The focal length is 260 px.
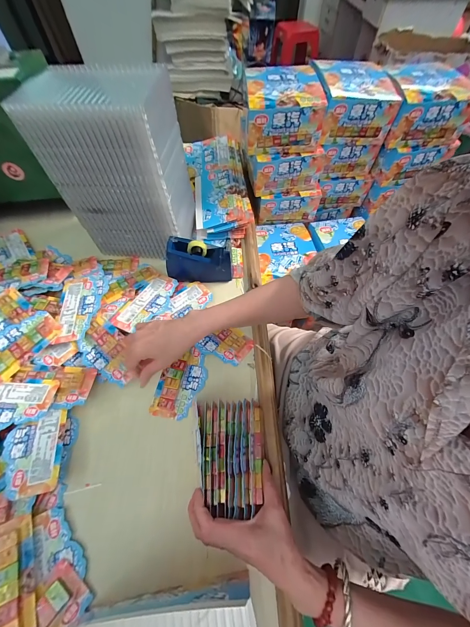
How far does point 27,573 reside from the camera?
1.049ft

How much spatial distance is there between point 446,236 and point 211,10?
190.0 centimetres

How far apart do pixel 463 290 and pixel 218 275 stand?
407mm

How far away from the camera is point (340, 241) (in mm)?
667

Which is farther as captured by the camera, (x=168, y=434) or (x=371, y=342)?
(x=168, y=434)

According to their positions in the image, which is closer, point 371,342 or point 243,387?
point 371,342

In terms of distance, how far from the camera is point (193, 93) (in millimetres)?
1557

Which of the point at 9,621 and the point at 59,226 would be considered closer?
the point at 9,621

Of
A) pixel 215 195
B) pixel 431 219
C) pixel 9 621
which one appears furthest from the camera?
pixel 215 195

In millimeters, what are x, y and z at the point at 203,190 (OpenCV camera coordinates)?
(-82, -323, 683)

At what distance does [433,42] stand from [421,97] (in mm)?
1695

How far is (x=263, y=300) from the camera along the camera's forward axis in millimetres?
399

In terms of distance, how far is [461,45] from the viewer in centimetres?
158.6

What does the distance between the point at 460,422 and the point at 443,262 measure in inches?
4.64

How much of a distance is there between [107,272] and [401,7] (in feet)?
6.704

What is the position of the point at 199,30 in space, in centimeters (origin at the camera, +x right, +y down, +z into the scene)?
(-19.0, -151.0, 139.1)

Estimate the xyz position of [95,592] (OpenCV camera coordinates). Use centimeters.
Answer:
(-17.4, 34.7, 32.5)

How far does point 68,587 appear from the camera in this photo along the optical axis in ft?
1.054

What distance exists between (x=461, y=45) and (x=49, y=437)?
2728mm

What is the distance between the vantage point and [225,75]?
151.2 centimetres

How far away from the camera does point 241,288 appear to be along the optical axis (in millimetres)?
556

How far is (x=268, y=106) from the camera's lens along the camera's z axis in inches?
19.74

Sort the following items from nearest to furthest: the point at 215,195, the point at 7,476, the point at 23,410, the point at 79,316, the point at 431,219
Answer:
the point at 431,219 < the point at 7,476 < the point at 23,410 < the point at 79,316 < the point at 215,195
